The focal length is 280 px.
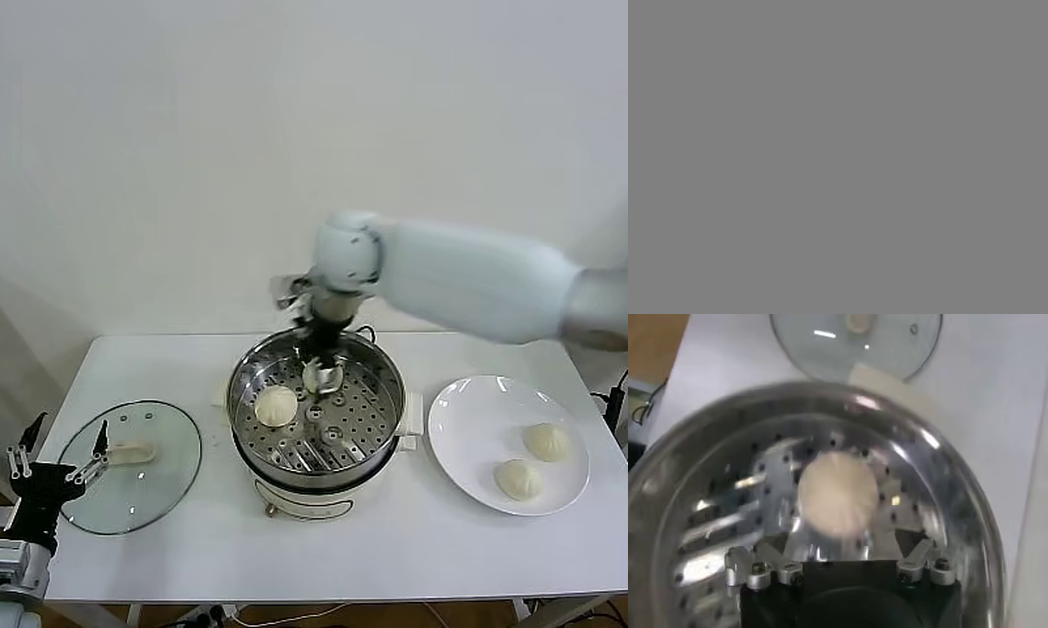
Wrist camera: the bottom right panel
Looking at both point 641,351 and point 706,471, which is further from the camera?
point 641,351

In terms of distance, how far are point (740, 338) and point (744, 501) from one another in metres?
0.306

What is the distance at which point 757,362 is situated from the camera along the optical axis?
1.473ft

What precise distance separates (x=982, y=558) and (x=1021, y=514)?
31.2 centimetres

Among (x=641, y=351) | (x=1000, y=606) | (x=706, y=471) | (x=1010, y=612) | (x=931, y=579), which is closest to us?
(x=931, y=579)

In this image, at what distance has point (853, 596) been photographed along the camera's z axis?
0.436 ft

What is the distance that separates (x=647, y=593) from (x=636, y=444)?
0.786m

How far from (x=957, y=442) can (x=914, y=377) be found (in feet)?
0.425

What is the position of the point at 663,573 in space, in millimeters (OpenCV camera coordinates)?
(-160, 94, 252)

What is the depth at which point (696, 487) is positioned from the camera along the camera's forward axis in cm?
26.9

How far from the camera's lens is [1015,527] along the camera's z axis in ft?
1.504

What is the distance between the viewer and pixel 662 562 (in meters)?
0.252

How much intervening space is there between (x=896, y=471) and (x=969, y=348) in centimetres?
32.9

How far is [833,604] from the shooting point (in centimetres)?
12.9

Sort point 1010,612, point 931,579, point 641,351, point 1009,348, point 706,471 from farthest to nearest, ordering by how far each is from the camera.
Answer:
point 641,351 > point 1009,348 > point 1010,612 > point 706,471 > point 931,579

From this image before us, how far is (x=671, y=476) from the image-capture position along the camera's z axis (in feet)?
0.782

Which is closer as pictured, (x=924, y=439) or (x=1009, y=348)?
(x=924, y=439)

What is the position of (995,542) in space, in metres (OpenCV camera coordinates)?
(0.119, 0.054, 0.212)

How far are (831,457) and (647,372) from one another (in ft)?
4.020

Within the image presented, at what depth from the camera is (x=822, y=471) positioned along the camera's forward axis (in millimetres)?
253

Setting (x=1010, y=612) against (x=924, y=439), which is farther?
(x=1010, y=612)

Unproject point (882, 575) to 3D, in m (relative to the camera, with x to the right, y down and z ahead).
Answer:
(0.024, 0.058, 0.154)

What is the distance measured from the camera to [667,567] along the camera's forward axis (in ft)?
0.835
